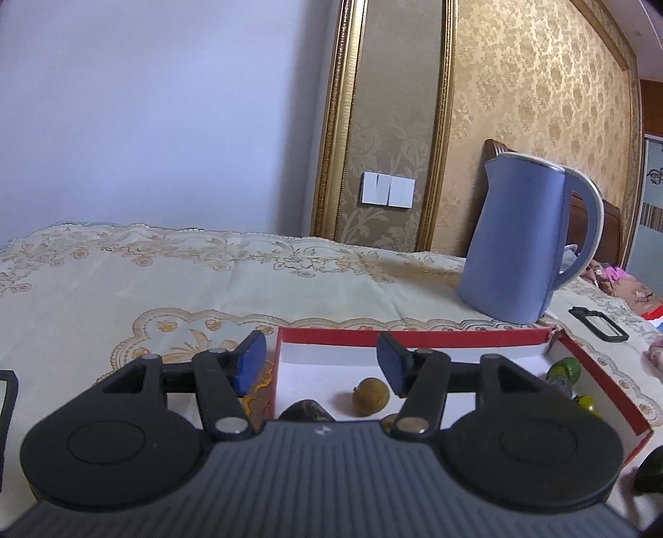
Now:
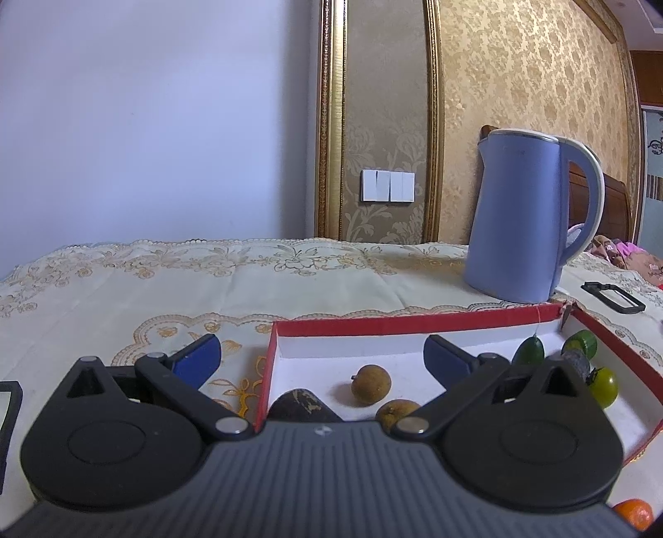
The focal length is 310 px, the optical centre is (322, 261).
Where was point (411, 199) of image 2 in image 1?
[409, 205]
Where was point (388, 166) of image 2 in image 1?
[390, 170]
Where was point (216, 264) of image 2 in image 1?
[215, 256]
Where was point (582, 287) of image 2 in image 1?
[570, 311]
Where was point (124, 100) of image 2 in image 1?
[131, 78]
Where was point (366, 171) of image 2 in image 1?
[367, 173]
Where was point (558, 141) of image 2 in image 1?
[564, 171]
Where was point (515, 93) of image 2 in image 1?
[522, 110]
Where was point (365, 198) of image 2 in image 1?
[364, 199]
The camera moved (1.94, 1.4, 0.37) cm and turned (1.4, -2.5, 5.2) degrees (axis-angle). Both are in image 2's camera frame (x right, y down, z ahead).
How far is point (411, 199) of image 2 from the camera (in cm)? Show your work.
Same point in image 1: (409, 205)
Lens distortion: small
Without the rotation = (409, 205) rotated by (-1.4, 2.5, -5.2) degrees = (418, 204)
Disparity in x = 418 - 411 = 7 px, too small to triangulate
Estimated depth ≈ 89.3 cm
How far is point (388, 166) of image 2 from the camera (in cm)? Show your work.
Same point in image 1: (390, 170)
Lens distortion: small
Without the rotation = (390, 170) rotated by (-1.4, 2.5, -5.2) degrees = (396, 171)
Disparity in x = 396 - 388 = 8 px, too small to triangulate
Estimated depth ≈ 84.9 cm
